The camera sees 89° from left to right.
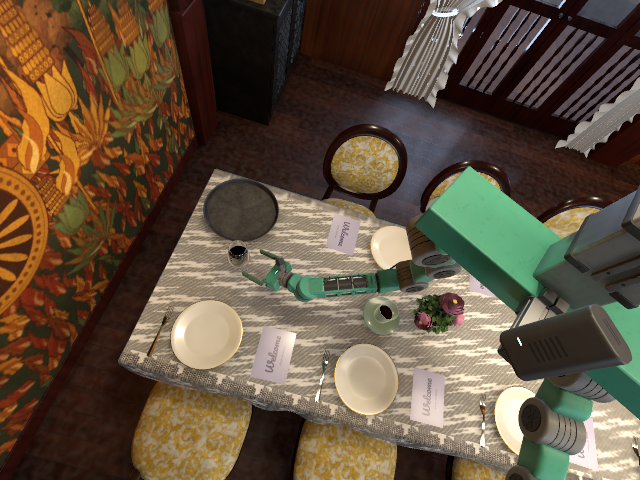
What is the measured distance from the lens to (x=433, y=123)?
3.251 meters

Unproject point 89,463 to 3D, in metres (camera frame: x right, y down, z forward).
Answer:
(-1.160, 1.125, 1.650)

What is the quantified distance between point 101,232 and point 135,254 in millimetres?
440

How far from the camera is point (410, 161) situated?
2.968 metres

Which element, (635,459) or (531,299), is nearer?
(531,299)

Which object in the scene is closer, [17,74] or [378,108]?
[17,74]

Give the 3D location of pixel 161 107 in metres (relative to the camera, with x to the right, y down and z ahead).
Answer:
(-0.936, -0.783, 1.937)

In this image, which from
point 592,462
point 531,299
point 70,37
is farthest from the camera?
point 592,462

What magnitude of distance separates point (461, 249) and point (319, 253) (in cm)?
90.6

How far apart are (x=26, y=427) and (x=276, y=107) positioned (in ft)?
8.894

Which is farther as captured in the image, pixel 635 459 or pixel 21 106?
pixel 635 459

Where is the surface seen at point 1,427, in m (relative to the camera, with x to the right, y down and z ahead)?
(-1.386, 0.816, 1.427)

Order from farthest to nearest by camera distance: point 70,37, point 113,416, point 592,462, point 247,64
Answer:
point 247,64
point 113,416
point 592,462
point 70,37

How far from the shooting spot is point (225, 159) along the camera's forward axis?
2609 millimetres

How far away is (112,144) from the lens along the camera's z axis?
5.245 feet

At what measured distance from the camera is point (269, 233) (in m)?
1.551

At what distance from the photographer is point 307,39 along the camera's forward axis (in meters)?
3.212

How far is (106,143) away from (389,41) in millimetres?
2632

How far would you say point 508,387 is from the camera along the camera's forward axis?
4.619 feet

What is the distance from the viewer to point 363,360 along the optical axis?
1.362 metres

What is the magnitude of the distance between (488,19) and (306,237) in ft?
8.552

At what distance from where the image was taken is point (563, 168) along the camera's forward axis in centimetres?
331.1

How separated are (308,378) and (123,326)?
1.298m
